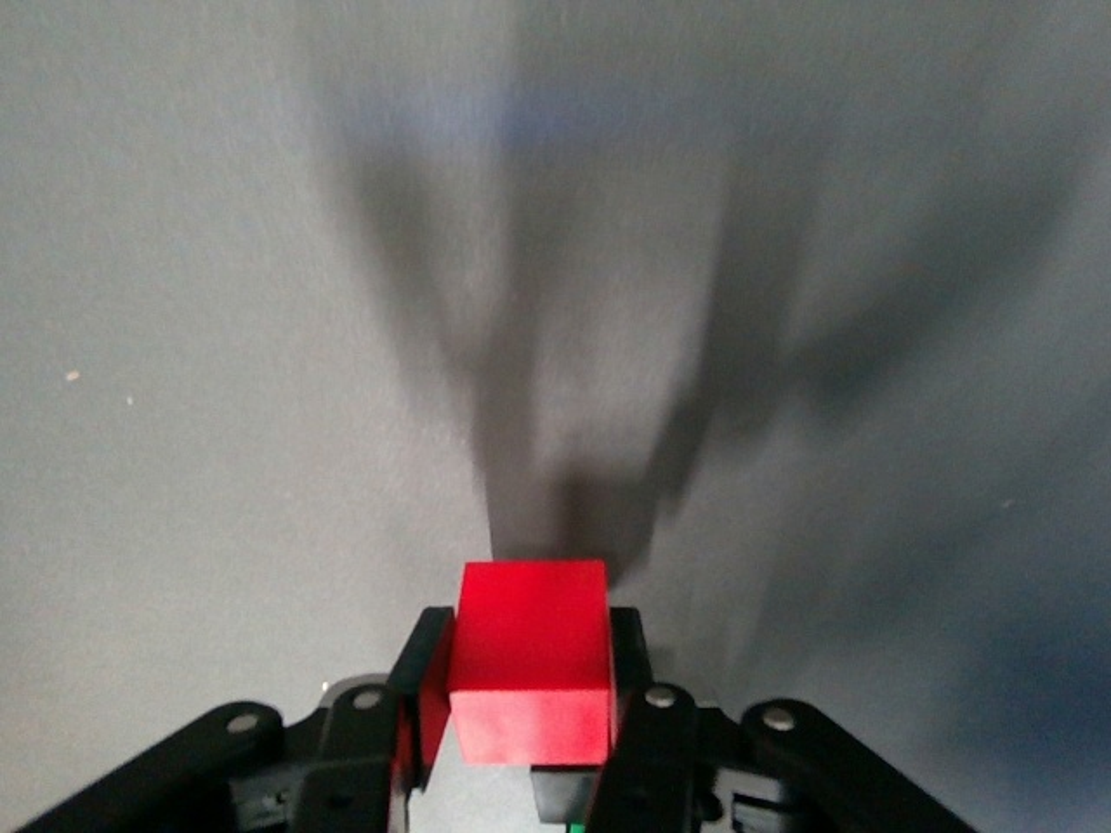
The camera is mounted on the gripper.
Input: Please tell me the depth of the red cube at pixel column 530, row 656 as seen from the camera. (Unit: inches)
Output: 5.5 in
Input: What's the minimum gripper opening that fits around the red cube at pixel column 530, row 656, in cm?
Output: 3.4 cm
